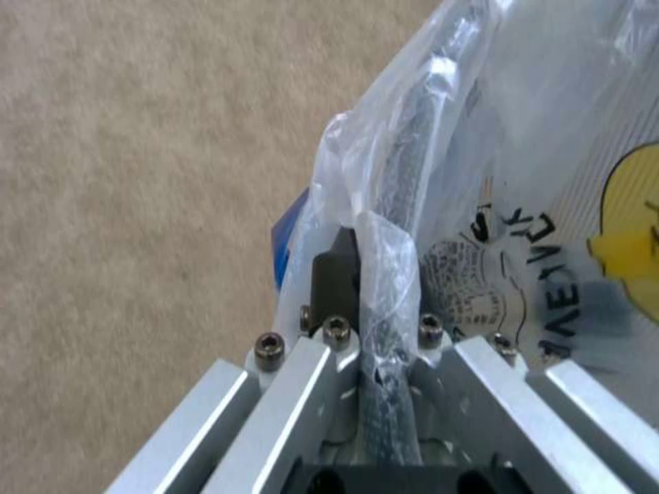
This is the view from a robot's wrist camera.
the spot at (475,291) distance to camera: 25.3cm.
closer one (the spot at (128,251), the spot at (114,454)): The spot at (114,454).
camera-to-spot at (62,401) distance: 36.5cm.
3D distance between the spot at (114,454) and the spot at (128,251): 17.9cm.
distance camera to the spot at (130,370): 39.0cm.
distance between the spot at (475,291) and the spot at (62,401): 43.6cm.
